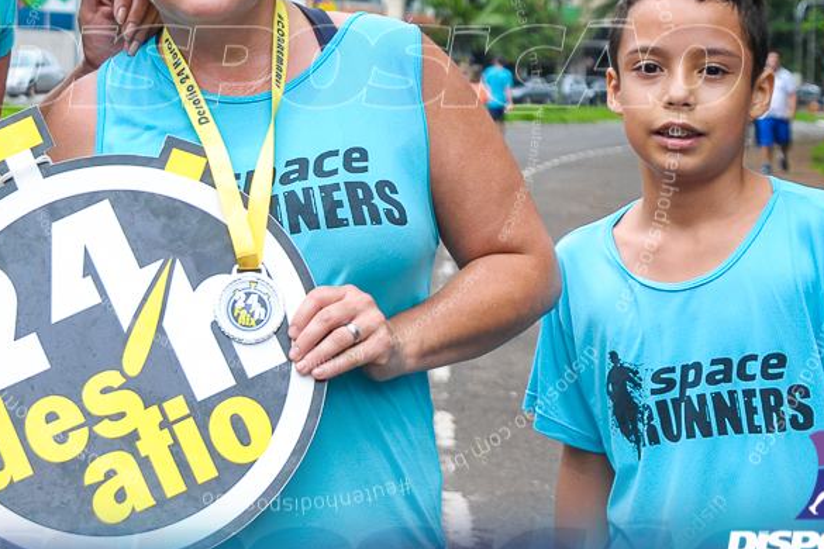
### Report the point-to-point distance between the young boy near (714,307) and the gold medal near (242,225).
~62 cm

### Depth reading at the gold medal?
~156 cm

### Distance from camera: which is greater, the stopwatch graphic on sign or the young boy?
the young boy

